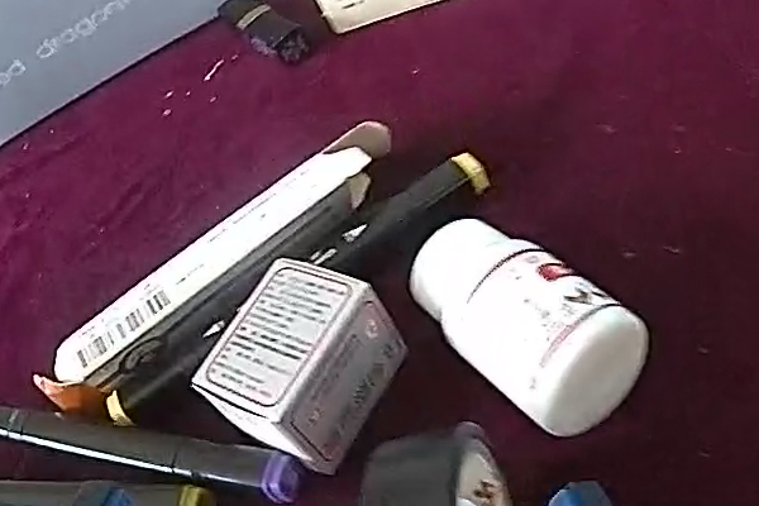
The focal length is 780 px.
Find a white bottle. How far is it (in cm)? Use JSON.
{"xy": [520, 318], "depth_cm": 18.2}
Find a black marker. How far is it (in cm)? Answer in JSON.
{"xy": [162, 454], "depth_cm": 22.7}
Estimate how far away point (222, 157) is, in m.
0.330
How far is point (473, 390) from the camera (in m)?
0.214
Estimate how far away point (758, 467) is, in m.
0.166
